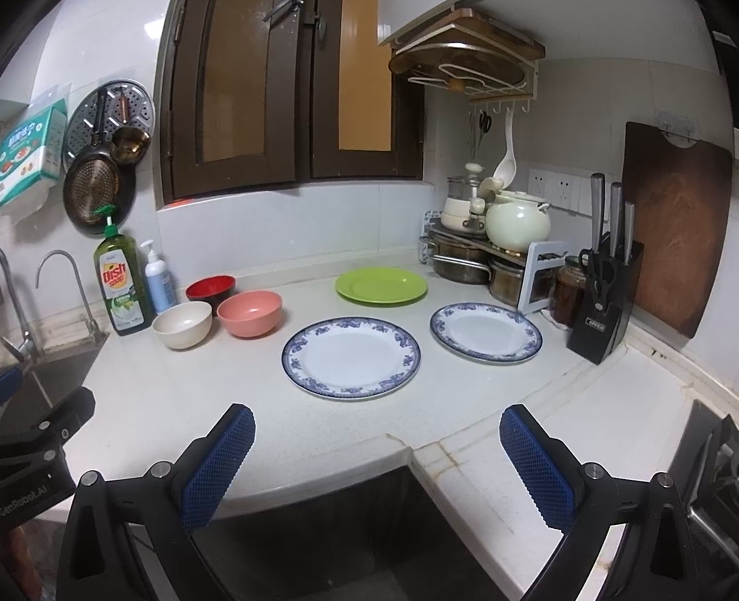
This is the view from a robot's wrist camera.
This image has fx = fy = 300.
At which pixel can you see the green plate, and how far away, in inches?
<381, 285>, 26.0 inches
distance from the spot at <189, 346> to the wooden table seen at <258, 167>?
I can't answer that: there isn't a wooden table in the photo.
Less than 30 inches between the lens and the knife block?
Yes.
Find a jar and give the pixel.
<570, 291>
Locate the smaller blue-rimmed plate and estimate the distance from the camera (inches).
<485, 332>, 19.1 inches
